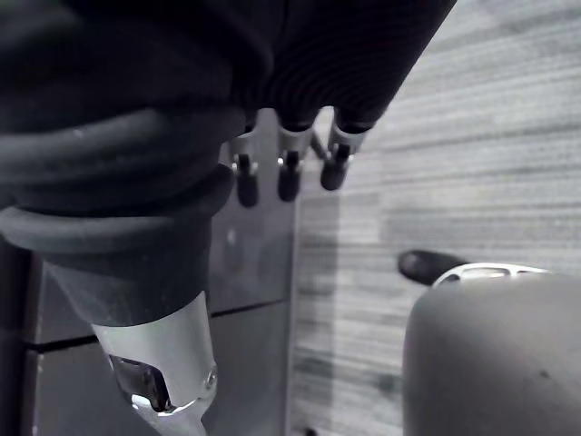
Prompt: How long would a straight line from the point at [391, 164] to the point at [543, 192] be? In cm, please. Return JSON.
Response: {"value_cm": 25.8}

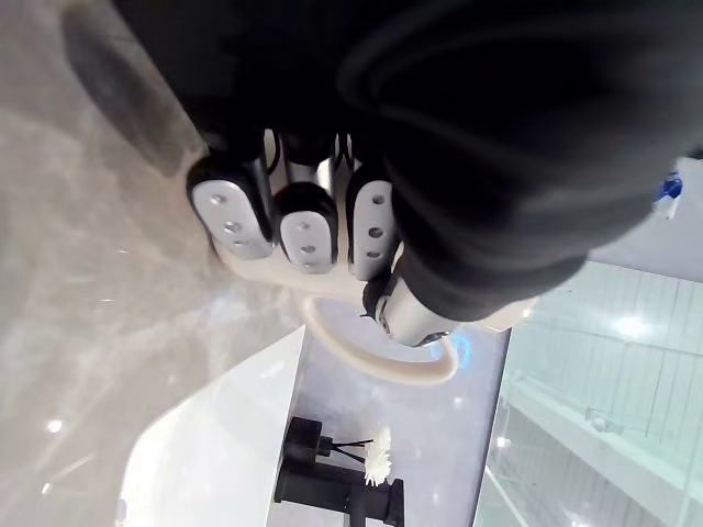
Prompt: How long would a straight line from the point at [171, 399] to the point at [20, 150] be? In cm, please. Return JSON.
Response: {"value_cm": 13.4}

